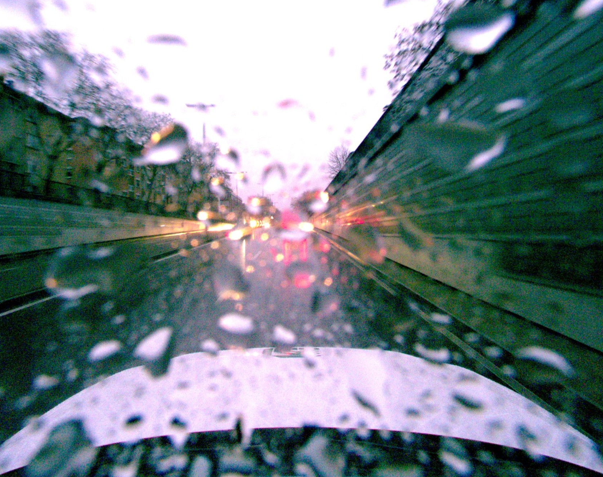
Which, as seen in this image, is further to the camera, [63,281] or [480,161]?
[63,281]

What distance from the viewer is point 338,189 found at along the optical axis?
20797 millimetres

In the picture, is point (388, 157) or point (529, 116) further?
point (388, 157)

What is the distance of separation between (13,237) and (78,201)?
17.7 ft

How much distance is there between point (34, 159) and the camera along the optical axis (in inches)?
1433

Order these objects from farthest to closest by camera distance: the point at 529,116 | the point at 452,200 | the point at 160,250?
the point at 160,250 > the point at 452,200 > the point at 529,116

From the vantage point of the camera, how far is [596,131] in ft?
10.9

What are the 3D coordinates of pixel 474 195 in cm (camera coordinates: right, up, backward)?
(268, 67, -553)

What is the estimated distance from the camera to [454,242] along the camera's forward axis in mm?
6216

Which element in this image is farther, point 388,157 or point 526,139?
point 388,157

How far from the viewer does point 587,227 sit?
349 centimetres

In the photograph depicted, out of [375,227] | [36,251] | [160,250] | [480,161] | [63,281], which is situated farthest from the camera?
[36,251]

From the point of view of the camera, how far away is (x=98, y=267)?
31.4 ft

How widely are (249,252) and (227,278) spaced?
3547cm

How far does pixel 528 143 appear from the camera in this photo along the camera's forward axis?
425 centimetres

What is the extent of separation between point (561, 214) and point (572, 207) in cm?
12

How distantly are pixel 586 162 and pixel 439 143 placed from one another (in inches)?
131

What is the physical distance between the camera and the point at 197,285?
754 cm

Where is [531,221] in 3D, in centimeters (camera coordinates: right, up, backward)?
(273, 22, -430)

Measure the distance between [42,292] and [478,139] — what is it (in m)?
8.11

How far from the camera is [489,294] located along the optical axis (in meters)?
5.23

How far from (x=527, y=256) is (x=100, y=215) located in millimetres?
27083

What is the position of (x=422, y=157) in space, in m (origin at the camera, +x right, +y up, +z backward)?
(2.54, 1.69, -7.41)
